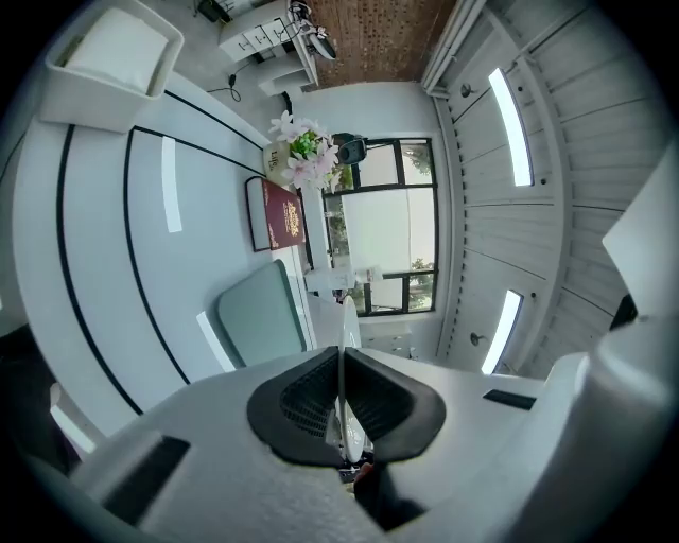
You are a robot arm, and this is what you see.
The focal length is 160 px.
**Question:** distance camera the point at x=399, y=335
(A) 2.77 meters (B) 12.21 meters (C) 5.82 meters
**Answer:** A

**Question:** the point at x=419, y=336 vs the point at x=316, y=195, which is further away
(A) the point at x=419, y=336 (B) the point at x=316, y=195
**Answer:** A

**Question:** What's the camera's distance to the point at x=229, y=281?
(A) 0.45 meters (B) 0.25 meters
**Answer:** B

**Question:** quick q: the point at x=228, y=333 under 0.1 meters from the cam?
(A) No (B) Yes
**Answer:** A

